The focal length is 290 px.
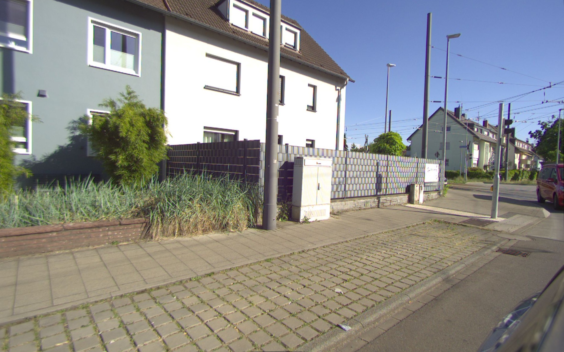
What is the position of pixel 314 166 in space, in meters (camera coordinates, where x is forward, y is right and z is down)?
(7.32, 0.91, -0.16)

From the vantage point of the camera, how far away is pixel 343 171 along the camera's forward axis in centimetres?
894

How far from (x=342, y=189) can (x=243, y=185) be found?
11.8 ft

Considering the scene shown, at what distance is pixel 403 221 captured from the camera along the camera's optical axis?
783 cm

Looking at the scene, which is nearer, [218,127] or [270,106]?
[270,106]

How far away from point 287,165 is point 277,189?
121cm

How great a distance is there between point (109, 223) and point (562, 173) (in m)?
16.9

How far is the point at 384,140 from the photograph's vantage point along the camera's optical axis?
57.6 ft

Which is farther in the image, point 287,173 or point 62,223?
point 287,173

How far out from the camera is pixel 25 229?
415cm

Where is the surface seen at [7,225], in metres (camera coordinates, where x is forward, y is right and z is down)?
(4.39, -4.08, 0.76)

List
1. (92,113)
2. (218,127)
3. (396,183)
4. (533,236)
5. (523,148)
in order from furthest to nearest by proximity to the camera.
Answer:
(523,148)
(218,127)
(396,183)
(92,113)
(533,236)

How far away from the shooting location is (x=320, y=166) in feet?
24.5

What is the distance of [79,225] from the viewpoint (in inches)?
178

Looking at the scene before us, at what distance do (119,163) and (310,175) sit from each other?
5.36 metres

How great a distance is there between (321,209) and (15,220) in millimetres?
5984

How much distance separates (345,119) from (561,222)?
1131 centimetres

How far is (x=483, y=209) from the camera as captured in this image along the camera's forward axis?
35.4ft

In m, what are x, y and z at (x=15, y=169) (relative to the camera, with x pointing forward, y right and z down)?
(7.00, -6.32, -0.08)

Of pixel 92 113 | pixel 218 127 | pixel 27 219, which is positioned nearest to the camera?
pixel 27 219

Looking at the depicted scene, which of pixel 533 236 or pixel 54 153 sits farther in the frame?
pixel 54 153

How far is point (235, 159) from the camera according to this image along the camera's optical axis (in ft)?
25.1

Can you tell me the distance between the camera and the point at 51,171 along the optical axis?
355 inches
